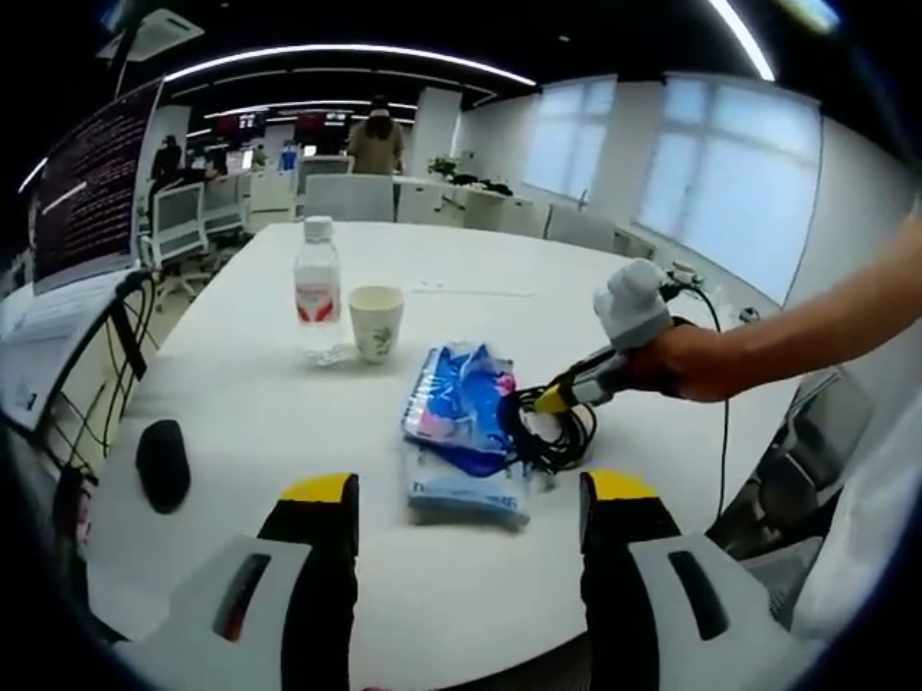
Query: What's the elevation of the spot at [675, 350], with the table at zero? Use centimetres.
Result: 15.2 cm.
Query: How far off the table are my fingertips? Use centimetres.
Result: 13.3 cm.
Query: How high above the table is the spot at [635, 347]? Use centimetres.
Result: 13.3 cm.
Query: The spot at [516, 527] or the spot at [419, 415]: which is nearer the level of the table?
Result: The spot at [516, 527].
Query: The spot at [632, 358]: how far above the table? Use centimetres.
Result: 12.2 cm.
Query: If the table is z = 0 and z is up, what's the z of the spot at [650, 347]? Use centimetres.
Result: 14.0 cm.
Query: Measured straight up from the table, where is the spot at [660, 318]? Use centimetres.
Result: 16.8 cm.
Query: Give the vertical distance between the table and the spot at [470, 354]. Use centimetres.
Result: 4.6 cm.
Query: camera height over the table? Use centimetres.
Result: 24.1 cm.
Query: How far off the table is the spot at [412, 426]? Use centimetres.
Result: 2.3 cm.
